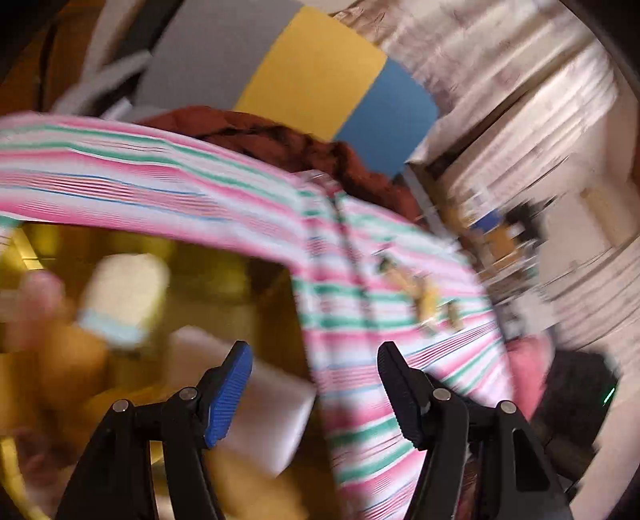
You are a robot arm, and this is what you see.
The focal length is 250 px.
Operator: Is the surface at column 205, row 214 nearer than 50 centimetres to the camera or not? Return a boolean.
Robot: True
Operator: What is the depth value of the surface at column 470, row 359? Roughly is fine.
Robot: 49 centimetres
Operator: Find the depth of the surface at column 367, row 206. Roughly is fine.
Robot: 50 centimetres
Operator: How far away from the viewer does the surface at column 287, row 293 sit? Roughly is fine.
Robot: 21 centimetres
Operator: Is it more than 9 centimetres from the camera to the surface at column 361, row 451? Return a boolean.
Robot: True
